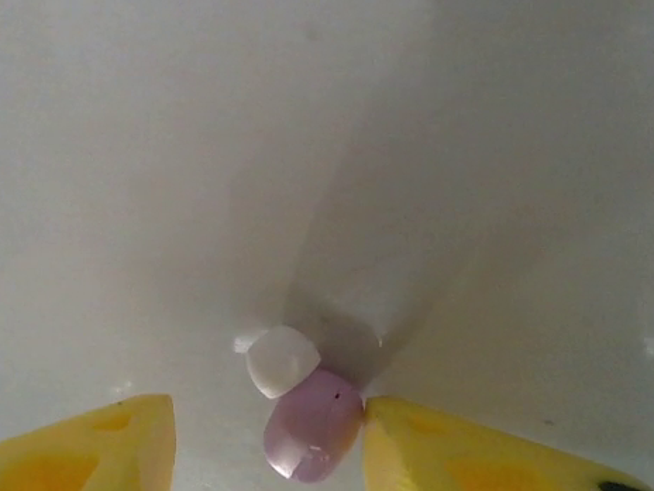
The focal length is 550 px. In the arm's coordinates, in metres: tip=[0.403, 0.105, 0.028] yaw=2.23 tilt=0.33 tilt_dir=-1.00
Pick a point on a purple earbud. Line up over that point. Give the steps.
Purple earbud: at (310, 428)
Going straight down, the gripper lands at: (268, 421)
Gap right in the image ≈ 0.007 m
Gap up in the image ≈ 0.002 m
Image right, in the arm's axes = (cos(yaw), sin(yaw)) = (cos(2.23), sin(2.23)) = (-0.612, 0.790)
Image up, in the arm's axes = (-sin(yaw), cos(yaw)) = (-0.790, -0.612)
Move = gap right × image right + gap up × image up = 0.007 × (-0.612, 0.790) + 0.002 × (-0.790, -0.612) = (-0.006, 0.004) m
New position = tip + move = (0.403, 0.105) + (-0.006, 0.004) = (0.397, 0.109) m
Distance to move = √((-0.006)² + 0.004²) = 0.007 m
Already lined up (within 0.02 m)? 0.007 < 0.02, so yes
